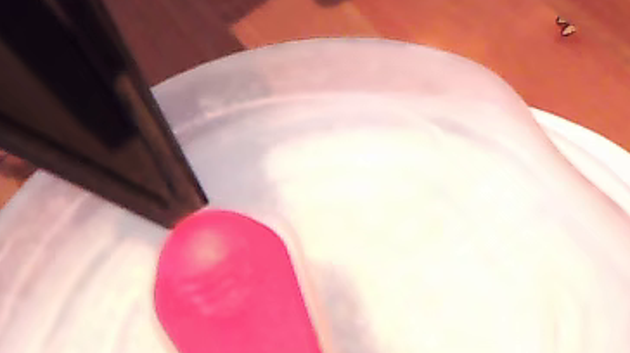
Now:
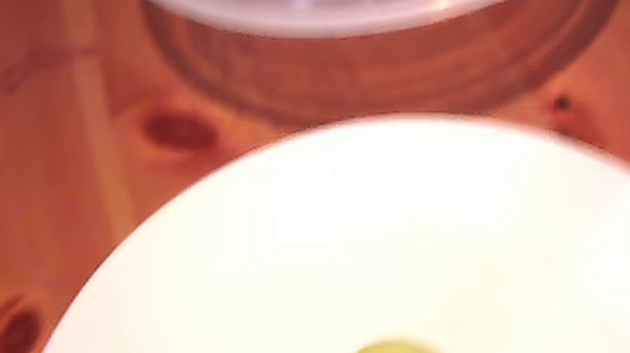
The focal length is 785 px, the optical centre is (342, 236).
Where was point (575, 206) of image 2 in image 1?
[459, 156]
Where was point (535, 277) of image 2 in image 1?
[439, 237]
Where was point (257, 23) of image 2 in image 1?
hidden
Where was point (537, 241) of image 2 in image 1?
[433, 201]
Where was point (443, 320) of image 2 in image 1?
[360, 306]
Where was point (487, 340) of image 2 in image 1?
[404, 312]
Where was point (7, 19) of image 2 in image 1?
out of view
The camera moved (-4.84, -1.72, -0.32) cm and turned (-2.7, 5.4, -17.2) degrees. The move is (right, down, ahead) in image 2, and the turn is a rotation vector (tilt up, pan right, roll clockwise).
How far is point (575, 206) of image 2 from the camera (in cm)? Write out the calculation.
In image 1: (459, 156)
Lens distortion: small
Corrected for the turn = (459, 156) rotated by (2.7, -5.4, 17.2) degrees = (409, 147)
Disparity in x = 409 − 575 = -166 px
Pixels from centre = 409 − 342 = 67 px
Depth = (focal length × move right − pixels from centre × move ahead) ÷ disparity = (785 × (-4.84) − 67 × (-0.32)) ÷ (-166) = (-3799.4 − (-21.44)) ÷ (-166) = -3777.96 ÷ (-166) = 22.8 cm
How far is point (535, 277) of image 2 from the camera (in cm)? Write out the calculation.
In image 1: (439, 237)
Lens distortion: small
Corrected for the turn = (439, 237) rotated by (2.7, -5.4, 17.2) degrees = (367, 218)
Disparity in x = 367 − 535 = -168 px
Pixels from centre = 367 − 342 = 25 px
Depth = (focal length × move right − pixels from centre × move ahead) ÷ disparity = (785 × (-4.84) − 25 × (-0.32)) ÷ (-168) = (-3799.4 − (-8)) ÷ (-168) = -3791.4 ÷ (-168) = 22.6 cm
